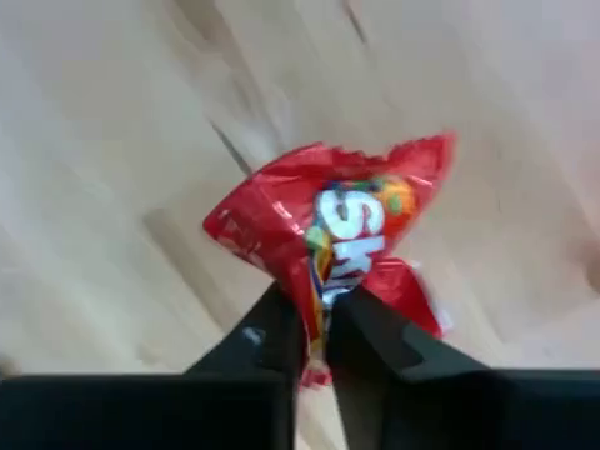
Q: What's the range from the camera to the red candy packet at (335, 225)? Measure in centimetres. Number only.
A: 8.8
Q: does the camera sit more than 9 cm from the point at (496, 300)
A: yes
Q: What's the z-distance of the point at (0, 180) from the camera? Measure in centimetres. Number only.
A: 14.6
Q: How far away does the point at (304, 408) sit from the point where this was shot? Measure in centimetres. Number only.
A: 16.4
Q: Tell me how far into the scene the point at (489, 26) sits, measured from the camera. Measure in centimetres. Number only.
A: 12.5
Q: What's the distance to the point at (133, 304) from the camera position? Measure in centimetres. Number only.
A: 15.6
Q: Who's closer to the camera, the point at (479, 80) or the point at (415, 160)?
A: point at (415, 160)
